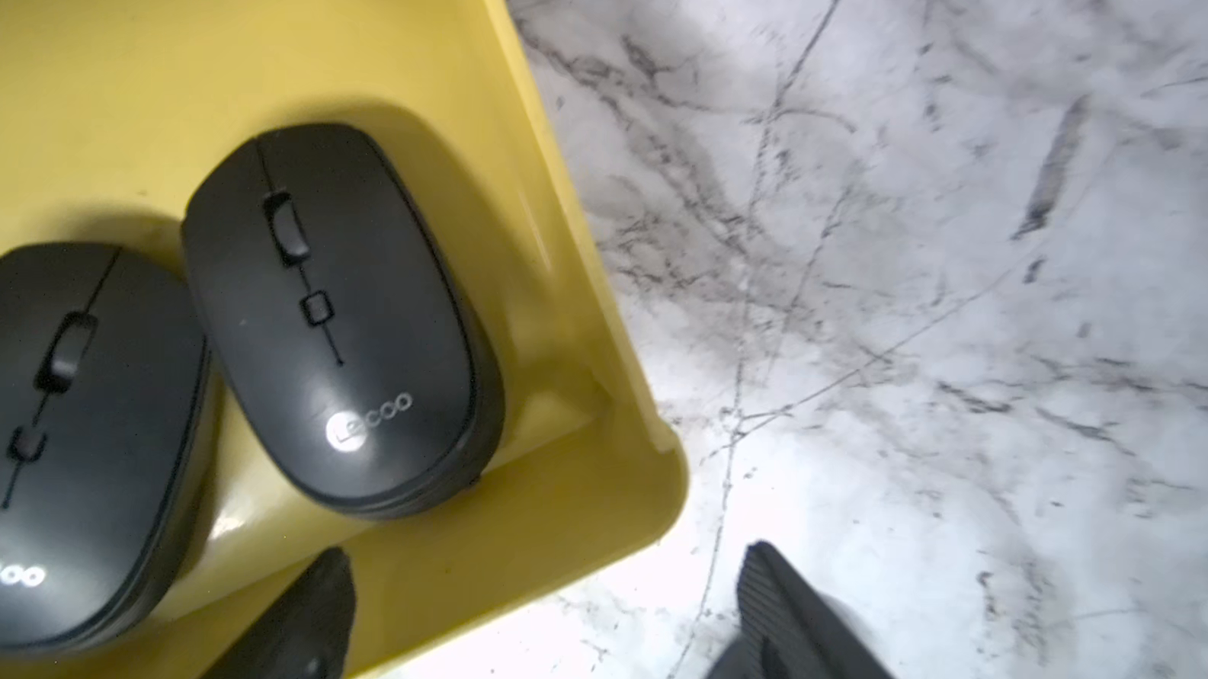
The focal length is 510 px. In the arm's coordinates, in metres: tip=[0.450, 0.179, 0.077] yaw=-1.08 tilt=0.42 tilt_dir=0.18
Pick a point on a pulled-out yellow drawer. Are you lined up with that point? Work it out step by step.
Pulled-out yellow drawer: at (60, 49)
Spot straight below the gripper: (516, 471)
Gap right in the picture ≈ -0.115 m
Gap up in the picture ≈ 0.106 m
Picture right, in the arm's axes = (cos(yaw), sin(yaw)) = (cos(-1.08), sin(-1.08)) = (0.471, -0.882)
Picture up, in the arm's axes = (-sin(yaw), cos(yaw)) = (0.882, 0.471)
Move = gap right * picture right + gap up * picture up = -0.115 * (0.471, -0.882) + 0.106 * (0.882, 0.471) = (0.039, 0.151) m
Target = tip + move = (0.450, 0.179) + (0.039, 0.151) = (0.489, 0.330) m
Distance to move = sqrt(0.039^2 + 0.151^2) = 0.156 m
Lined up (within 0.02 m)? 0.156 >= 0.02, so no
